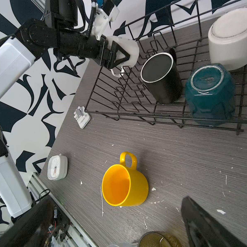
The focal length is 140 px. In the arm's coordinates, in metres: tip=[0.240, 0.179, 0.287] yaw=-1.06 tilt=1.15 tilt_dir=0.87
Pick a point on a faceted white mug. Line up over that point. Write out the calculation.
Faceted white mug: pixel (131, 48)
Where the gripper would land: (198, 211)
Gap right in the image ~ -0.051 m
Gap up in the image ~ 0.417 m
Image right, in the arm's axes = (cos(yaw), sin(yaw)) = (cos(-1.06), sin(-1.06)) = (0.489, -0.872)
Image up, in the arm's axes = (-sin(yaw), cos(yaw)) = (0.872, 0.489)
Move = gap right * image right + gap up * image up = -0.051 * (0.489, -0.872) + 0.417 * (0.872, 0.489) = (0.339, 0.248) m
Target = tip + move = (0.240, 0.179) + (0.339, 0.248) = (0.579, 0.427) m
Length of the move = sqrt(0.339**2 + 0.248**2) = 0.420 m
Lined up to begin with (within 0.02 m)? 0.420 >= 0.02, so no
